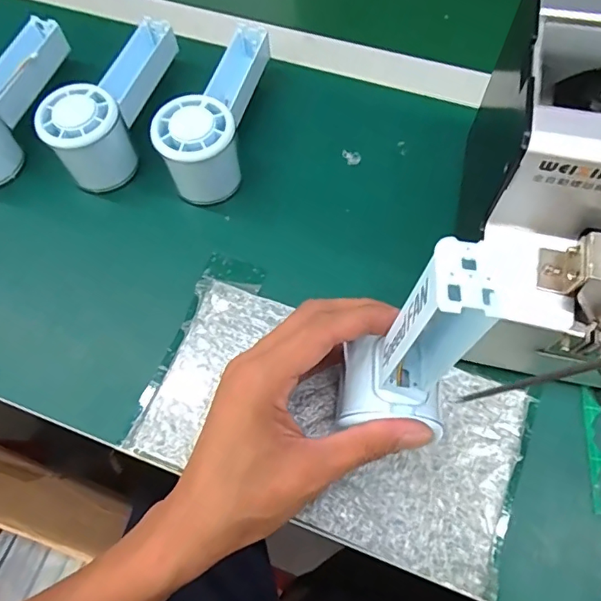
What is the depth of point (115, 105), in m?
0.370
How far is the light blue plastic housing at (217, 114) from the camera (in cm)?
39.0
